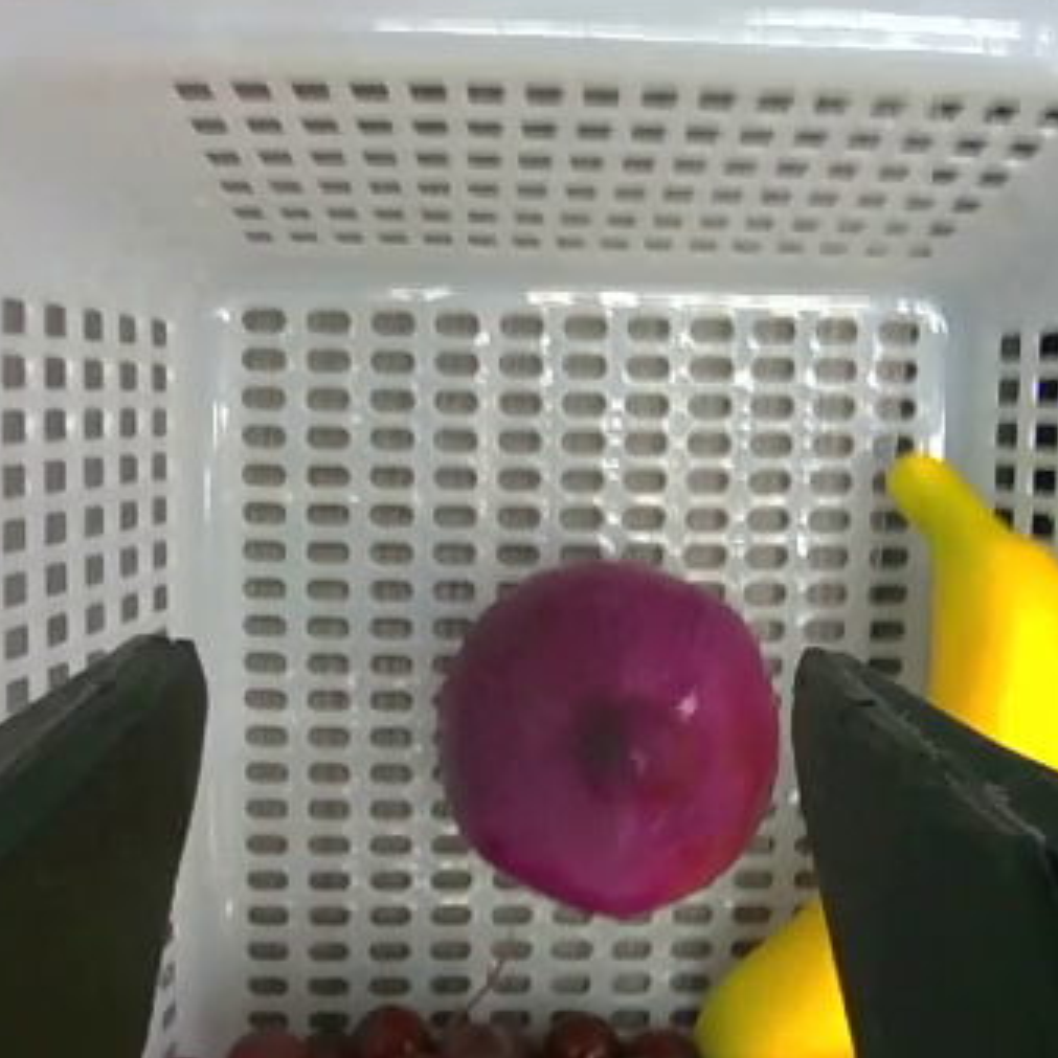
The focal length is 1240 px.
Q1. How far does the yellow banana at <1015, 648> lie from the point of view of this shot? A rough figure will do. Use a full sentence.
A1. The yellow banana at <1015, 648> is at a depth of 252 mm.

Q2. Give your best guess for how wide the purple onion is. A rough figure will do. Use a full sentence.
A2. From the image, the width of the purple onion is estimated at 73 mm.

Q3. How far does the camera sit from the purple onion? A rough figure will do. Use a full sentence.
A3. The purple onion has a depth from the camera of 253 mm.

